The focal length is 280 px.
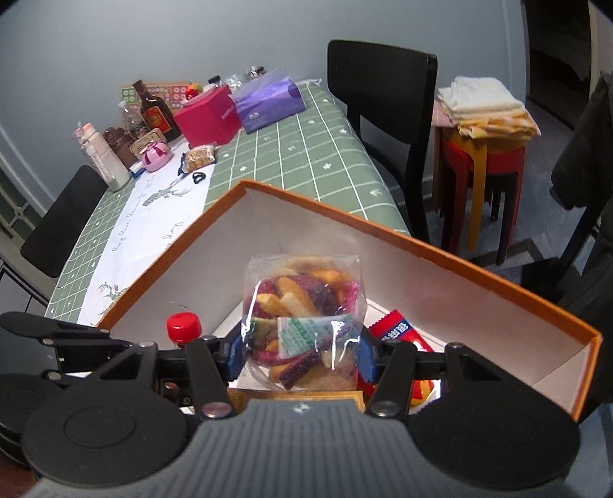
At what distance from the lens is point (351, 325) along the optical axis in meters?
0.123

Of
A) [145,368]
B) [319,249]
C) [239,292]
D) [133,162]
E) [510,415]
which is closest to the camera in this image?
[510,415]

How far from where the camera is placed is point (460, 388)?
0.196 ft

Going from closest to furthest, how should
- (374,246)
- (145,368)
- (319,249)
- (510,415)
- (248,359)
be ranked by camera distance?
(510,415) < (145,368) < (248,359) < (374,246) < (319,249)

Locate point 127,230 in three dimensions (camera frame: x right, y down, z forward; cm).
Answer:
(-38.0, -5.9, 54.3)

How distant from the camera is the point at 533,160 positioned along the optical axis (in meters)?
1.203

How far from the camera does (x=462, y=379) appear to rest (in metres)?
0.064

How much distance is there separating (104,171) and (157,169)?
191 mm

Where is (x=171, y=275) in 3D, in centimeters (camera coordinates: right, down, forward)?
(-11.7, 1.6, 23.9)

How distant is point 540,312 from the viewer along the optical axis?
0.105 m

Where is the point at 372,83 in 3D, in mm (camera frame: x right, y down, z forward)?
(145, -357, 502)

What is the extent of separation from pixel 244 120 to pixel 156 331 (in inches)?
20.13

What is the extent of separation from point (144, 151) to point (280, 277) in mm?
740

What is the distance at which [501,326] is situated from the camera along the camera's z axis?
5.32 inches

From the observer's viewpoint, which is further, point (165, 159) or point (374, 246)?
point (165, 159)

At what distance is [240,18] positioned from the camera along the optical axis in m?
0.616

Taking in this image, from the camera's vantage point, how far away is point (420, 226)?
2.061ft

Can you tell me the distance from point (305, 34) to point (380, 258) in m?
0.834

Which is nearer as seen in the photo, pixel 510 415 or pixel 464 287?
pixel 510 415

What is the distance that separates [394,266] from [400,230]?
5.42 inches

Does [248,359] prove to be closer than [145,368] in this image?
No

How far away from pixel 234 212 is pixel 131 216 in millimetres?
462

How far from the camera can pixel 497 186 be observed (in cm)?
71.0
